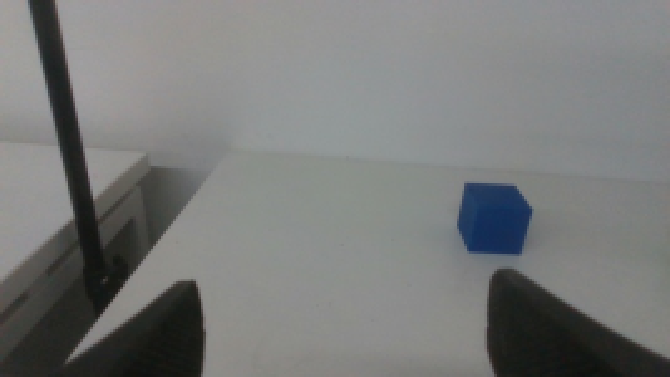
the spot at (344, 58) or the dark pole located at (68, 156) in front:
the dark pole located at (68, 156)
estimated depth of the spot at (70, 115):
42.3 centimeters
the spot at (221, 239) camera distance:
47.1 centimeters
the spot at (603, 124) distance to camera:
60.5 centimeters
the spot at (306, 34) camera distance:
58.5 centimeters
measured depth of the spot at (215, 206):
53.1 centimeters
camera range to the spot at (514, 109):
60.6 centimeters
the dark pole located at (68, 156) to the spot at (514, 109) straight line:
50.8 centimeters
